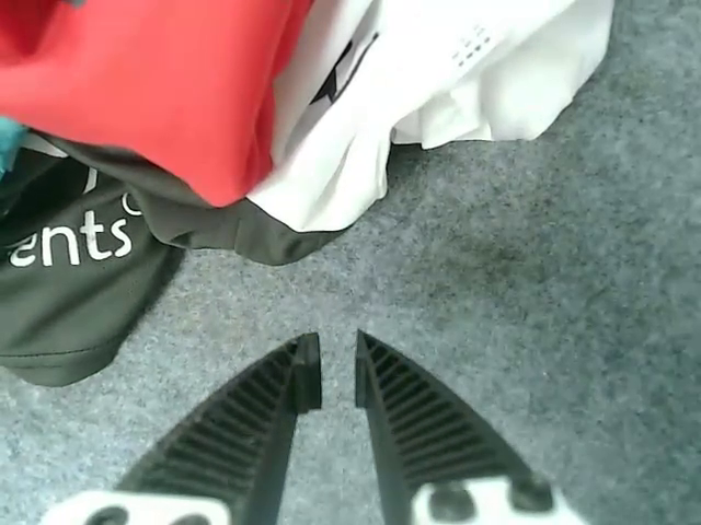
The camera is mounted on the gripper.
Operator: Would the black shirt located at column 77, row 275 be more than 85 millimeters from the camera in this shot?
Robot: yes
Operator: Would the point at column 693, row 23 be more than 500 millimeters from the camera in this shot?
Robot: no
Operator: Would the point at column 669, row 342 be more than 100 millimeters from the camera in this shot?
Robot: yes
Operator: Would the point at column 678, row 290 be more than 100 millimeters from the camera in this shot?
Robot: yes
Operator: Would the point at column 466, row 345 be more than 370 millimeters from the camera in this shot?
Robot: no
